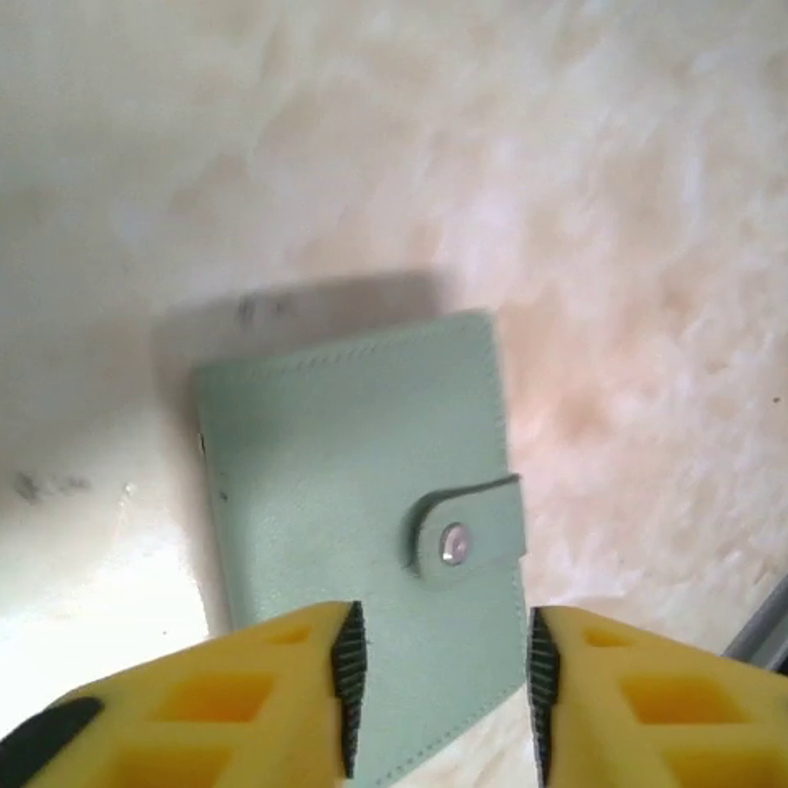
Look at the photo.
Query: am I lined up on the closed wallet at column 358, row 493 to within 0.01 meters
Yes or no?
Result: no
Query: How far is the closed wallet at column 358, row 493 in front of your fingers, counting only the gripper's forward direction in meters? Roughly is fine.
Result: That'd be 0.05 meters.
